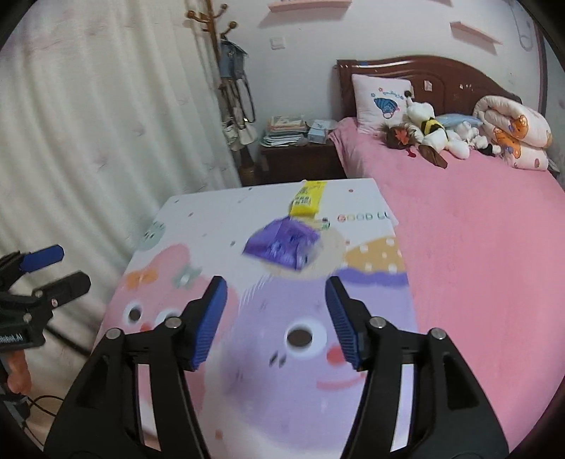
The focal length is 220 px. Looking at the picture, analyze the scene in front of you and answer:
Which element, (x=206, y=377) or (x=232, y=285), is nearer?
(x=206, y=377)

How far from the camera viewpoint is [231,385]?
27.3 cm

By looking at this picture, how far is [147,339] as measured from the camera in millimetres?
66

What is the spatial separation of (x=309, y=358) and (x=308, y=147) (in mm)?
1135

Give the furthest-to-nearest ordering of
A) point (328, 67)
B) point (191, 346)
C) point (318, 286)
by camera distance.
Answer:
point (328, 67) > point (318, 286) > point (191, 346)

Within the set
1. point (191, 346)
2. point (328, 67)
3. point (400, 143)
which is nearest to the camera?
point (191, 346)

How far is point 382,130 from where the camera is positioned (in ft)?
3.32

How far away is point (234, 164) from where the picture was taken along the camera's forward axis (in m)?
1.33

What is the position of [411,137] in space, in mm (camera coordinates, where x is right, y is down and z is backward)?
(682, -441, -921)

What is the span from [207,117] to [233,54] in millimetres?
378

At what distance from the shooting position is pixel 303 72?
1224 millimetres

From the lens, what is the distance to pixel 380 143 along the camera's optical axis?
100.4 cm

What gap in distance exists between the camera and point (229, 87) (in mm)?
1074

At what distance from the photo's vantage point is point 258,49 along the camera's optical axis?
112.9 centimetres

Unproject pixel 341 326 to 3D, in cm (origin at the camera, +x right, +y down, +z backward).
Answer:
(2.8, 4.8, -9.1)

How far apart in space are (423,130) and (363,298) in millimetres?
1086

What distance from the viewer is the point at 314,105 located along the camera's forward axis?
138.4cm

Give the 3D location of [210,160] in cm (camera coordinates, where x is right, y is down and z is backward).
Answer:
(-35.9, -32.4, -106.6)

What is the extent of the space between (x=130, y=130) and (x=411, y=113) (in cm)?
135.8

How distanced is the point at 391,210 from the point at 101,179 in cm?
92.2

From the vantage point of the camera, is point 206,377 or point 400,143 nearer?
point 206,377

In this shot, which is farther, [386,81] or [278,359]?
[386,81]

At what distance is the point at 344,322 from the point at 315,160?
4.139 feet
